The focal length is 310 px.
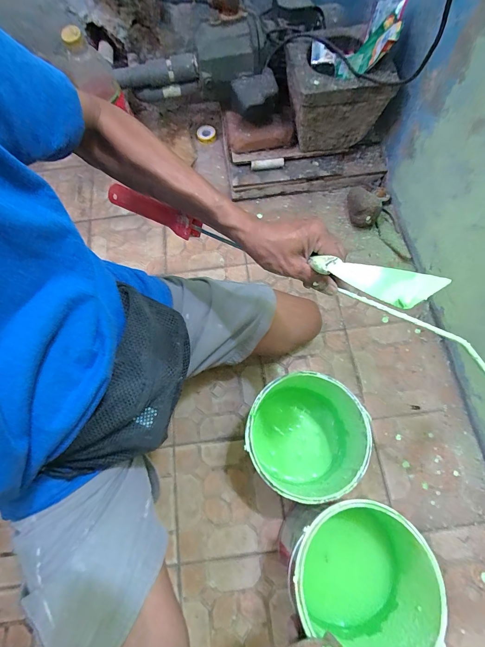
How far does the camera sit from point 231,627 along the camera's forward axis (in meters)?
0.527

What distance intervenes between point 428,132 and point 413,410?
58.4cm

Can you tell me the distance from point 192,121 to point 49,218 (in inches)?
35.18

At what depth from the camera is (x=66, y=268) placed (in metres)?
0.290

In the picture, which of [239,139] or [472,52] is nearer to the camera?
[472,52]

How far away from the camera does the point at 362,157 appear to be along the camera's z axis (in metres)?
0.840

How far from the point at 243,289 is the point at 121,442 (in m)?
0.314

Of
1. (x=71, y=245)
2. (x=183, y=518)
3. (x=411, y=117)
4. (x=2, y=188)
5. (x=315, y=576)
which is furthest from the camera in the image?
(x=411, y=117)

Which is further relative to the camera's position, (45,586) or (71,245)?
(45,586)

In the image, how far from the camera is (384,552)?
497 mm

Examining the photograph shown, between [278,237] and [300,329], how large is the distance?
0.293 meters

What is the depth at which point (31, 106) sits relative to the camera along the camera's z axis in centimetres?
25.0

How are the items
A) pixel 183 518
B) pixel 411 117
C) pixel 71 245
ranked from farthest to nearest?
1. pixel 411 117
2. pixel 183 518
3. pixel 71 245

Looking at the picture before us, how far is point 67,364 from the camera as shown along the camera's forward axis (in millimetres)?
298

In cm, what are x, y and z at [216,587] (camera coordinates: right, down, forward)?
(-4.6, 46.2, 54.6)

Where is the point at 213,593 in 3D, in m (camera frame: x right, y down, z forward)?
(-0.051, 0.471, 0.543)

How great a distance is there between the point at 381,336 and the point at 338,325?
0.098 meters

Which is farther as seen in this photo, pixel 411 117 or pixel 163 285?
pixel 411 117

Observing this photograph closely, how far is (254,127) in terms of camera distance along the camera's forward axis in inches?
30.73

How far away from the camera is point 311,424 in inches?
24.07

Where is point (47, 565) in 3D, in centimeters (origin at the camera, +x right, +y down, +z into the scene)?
(-21.5, 26.6, 34.2)

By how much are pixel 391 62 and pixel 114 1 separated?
2.208 feet

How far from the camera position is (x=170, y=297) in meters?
0.495
